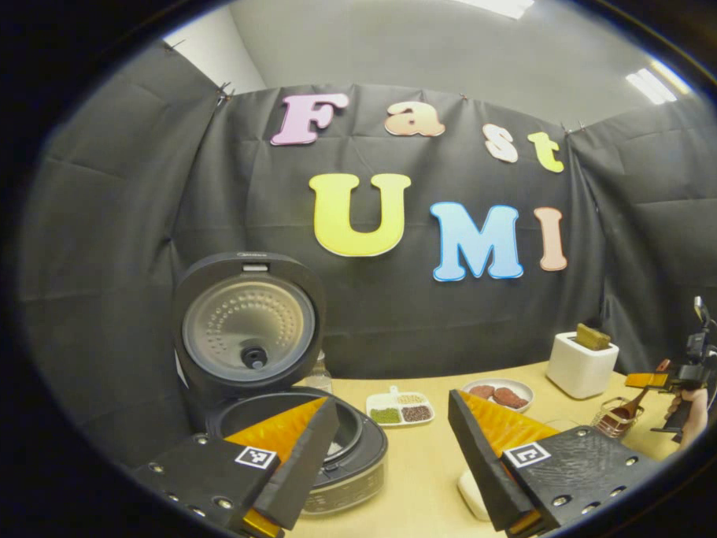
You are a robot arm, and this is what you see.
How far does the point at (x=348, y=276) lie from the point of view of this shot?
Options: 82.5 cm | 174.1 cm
82.5 cm
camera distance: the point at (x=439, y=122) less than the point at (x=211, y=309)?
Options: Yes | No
No
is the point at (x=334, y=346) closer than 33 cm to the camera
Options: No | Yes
No
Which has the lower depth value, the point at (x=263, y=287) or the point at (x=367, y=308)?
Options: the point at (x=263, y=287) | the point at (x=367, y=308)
the point at (x=263, y=287)
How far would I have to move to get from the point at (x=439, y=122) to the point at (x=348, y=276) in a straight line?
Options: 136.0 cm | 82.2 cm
82.2 cm
